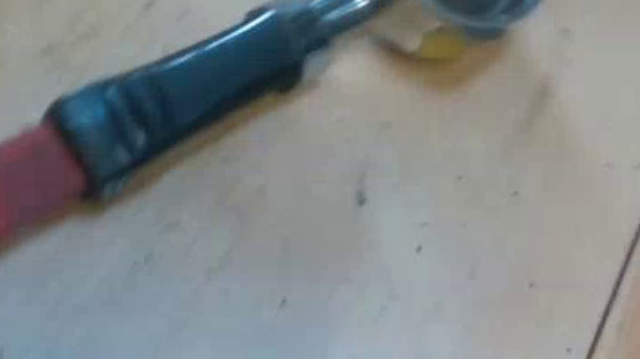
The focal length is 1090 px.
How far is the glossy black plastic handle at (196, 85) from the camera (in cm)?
31.3
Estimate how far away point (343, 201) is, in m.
0.322
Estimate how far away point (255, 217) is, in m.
0.314
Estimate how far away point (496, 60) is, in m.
0.354
